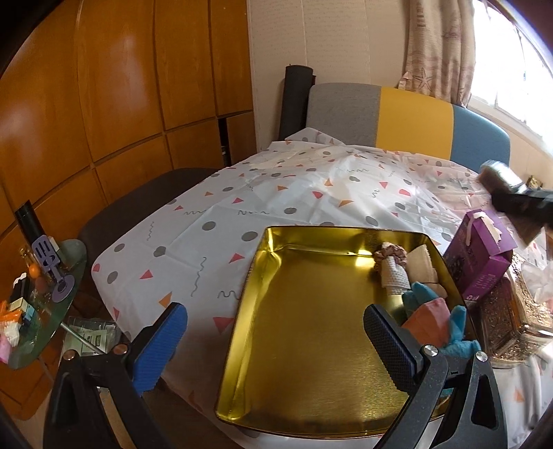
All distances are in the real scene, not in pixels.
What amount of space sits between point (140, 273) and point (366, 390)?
40.0 cm

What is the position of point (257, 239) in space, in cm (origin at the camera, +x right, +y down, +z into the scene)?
(-3.2, -0.3, 39.9)

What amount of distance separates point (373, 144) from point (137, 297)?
41.83 inches

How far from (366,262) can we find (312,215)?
6.26 inches

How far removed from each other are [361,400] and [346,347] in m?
0.070

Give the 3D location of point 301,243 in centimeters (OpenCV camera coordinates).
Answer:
(4.6, 0.4, 35.3)

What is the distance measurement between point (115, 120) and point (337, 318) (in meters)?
0.987

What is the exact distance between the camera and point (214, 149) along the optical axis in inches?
45.39

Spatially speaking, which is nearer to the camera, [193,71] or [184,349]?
[184,349]

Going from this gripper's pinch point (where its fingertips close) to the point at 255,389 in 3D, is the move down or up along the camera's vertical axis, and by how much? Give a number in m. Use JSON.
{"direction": "down", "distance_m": 0.125}

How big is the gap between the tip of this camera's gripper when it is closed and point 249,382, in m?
0.140

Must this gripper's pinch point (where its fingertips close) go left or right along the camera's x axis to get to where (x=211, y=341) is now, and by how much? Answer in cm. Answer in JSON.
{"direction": "left", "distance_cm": 7.9}

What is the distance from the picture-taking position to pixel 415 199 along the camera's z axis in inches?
19.48

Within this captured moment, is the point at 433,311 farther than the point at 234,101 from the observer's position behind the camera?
No

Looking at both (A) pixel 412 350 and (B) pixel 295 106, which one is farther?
(B) pixel 295 106

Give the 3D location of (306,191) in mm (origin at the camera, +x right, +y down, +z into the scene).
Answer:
(80, -125, 521)

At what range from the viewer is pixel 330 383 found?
0.616 ft

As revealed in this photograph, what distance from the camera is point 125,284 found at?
0.316 meters

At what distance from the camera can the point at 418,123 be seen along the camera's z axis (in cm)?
70.7

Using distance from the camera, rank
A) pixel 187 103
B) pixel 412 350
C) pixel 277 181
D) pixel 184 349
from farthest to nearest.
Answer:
pixel 187 103 → pixel 277 181 → pixel 184 349 → pixel 412 350

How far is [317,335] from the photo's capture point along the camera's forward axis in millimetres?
237

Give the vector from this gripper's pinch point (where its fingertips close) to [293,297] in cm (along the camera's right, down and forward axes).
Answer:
(2.7, 4.3, 15.7)

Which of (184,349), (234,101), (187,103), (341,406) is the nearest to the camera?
(341,406)

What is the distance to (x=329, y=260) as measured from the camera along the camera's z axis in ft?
1.112

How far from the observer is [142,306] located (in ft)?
0.920

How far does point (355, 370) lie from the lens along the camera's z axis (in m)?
0.196

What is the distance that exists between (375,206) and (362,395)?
1.284 feet
